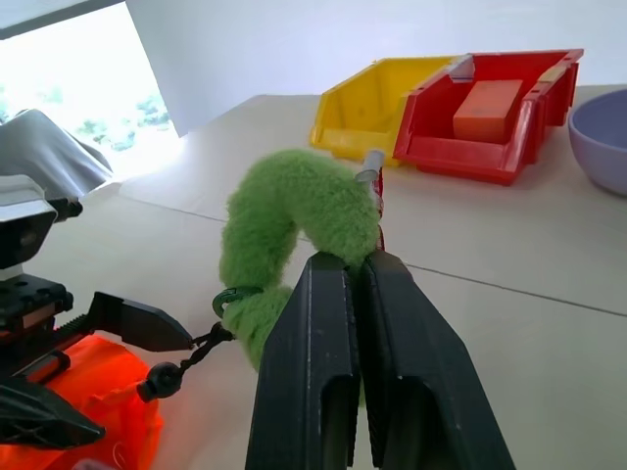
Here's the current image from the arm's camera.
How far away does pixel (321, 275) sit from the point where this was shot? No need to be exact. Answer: The camera is 0.08 m from pixel (321, 275).
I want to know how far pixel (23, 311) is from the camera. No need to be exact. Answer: Estimated at 0.19 m.
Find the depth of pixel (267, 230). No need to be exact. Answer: Estimated at 0.12 m.
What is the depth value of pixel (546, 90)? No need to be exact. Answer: 0.36 m, roughly.
